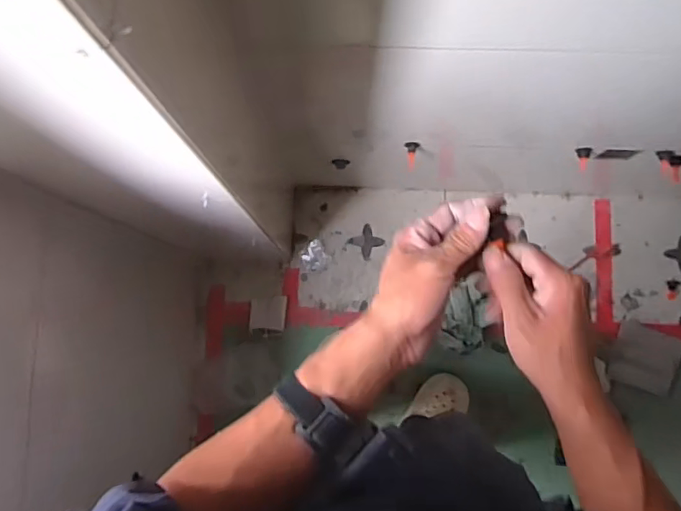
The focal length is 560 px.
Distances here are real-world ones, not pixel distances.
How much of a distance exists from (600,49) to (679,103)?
0.780 ft

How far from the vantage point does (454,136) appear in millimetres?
1526

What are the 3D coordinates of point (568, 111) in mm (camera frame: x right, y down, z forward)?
(581, -367, 1473)

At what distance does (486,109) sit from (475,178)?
181 millimetres

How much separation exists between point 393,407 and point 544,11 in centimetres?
108.2

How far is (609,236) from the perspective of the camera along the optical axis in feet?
4.950

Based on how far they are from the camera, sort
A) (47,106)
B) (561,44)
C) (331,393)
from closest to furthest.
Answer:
1. (331,393)
2. (47,106)
3. (561,44)

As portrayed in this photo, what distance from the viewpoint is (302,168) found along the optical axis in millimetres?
1550

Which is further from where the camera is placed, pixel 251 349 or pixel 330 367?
pixel 251 349

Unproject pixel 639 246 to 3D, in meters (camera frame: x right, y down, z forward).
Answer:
(0.774, -0.023, 1.503)

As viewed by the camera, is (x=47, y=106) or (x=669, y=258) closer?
(x=47, y=106)

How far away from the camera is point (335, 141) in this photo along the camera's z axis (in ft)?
4.951

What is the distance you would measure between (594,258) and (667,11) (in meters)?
0.600

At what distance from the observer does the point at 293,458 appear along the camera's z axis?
408 millimetres

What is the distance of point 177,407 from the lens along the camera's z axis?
4.883 feet

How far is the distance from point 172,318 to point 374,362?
3.750 feet

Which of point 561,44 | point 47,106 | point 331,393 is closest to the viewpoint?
point 331,393

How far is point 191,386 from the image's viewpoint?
1.531 m

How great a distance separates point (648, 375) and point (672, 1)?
88.2cm

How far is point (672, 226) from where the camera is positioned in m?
1.490

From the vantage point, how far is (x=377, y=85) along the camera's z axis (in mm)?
1451

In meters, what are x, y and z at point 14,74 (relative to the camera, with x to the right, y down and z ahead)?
(-0.251, -0.139, 0.423)
